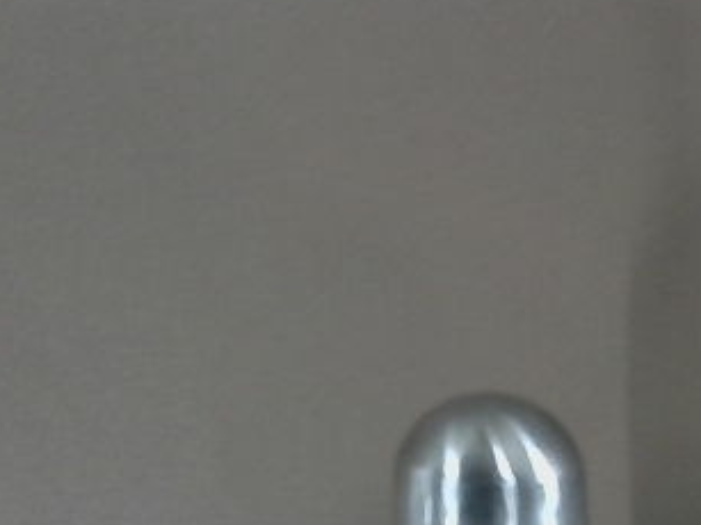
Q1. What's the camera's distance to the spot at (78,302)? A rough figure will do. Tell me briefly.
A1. The spot at (78,302) has a depth from the camera of 192mm.

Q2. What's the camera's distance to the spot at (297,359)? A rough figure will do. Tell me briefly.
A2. The spot at (297,359) has a depth from the camera of 182mm.

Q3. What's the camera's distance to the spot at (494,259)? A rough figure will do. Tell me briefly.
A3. The spot at (494,259) has a depth from the camera of 171mm.

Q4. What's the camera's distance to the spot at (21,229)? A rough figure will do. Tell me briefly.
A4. The spot at (21,229) has a depth from the camera of 194mm.

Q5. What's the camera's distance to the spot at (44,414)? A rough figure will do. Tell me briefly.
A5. The spot at (44,414) has a depth from the camera of 196mm.

